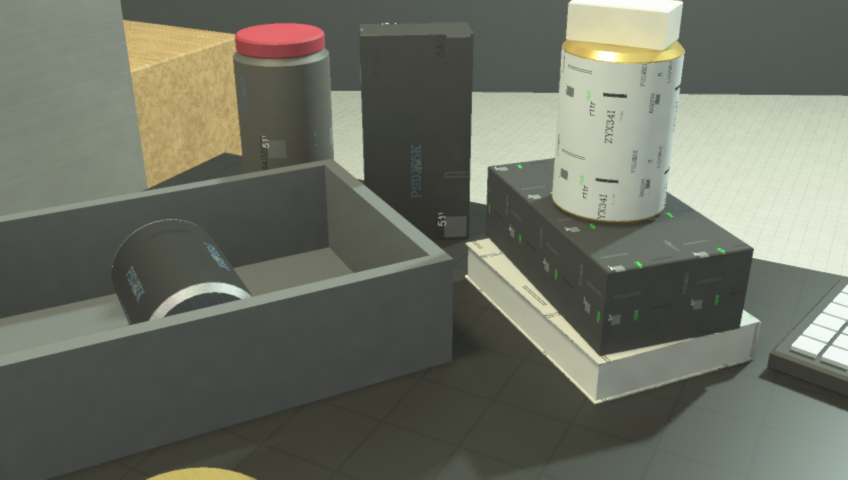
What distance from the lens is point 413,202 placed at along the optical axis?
0.73m

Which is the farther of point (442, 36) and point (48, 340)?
point (442, 36)

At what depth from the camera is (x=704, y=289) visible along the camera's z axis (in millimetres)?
534

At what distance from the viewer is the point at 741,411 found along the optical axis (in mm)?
529

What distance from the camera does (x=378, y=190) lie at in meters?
0.72

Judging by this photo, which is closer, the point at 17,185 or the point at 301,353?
the point at 301,353

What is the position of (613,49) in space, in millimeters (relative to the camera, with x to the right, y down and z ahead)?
(112, -113, 524)

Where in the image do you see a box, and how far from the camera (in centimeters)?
[419,122], 69.7 centimeters

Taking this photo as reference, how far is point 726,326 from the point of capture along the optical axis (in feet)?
1.81

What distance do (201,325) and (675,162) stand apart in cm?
251.5

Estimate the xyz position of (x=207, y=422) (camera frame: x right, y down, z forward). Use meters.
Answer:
(-0.125, 0.105, 0.509)

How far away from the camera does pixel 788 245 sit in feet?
7.42

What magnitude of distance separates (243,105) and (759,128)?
2692 millimetres

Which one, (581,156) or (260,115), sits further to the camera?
(260,115)

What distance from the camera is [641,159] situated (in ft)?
1.77

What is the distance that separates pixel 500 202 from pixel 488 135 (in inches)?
95.70

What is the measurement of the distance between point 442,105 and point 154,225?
0.24 metres

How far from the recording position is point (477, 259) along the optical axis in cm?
66.0
